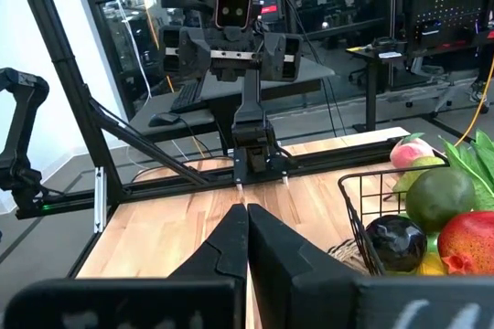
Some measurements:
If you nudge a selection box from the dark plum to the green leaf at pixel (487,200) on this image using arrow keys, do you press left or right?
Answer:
right
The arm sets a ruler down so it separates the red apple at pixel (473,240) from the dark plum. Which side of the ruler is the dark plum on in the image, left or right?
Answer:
left
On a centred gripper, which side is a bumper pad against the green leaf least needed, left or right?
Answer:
left
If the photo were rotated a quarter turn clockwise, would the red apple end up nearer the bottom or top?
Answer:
bottom
